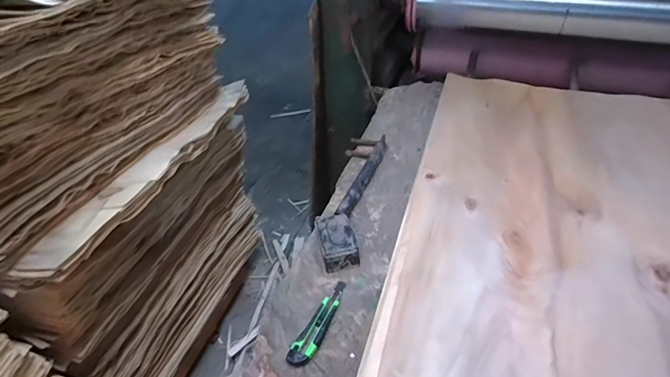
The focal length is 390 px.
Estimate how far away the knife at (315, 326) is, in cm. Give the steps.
Edges: (346, 284), (289, 364)
Physical size parallel to the image plane ≈ 18.2 cm
Size in pixels = √((346 - 289)² + (364 - 284)²) = 98 px
Depth = focal length × physical size / size in pixels = 390 × 18.2 / 98 = 72.4 cm
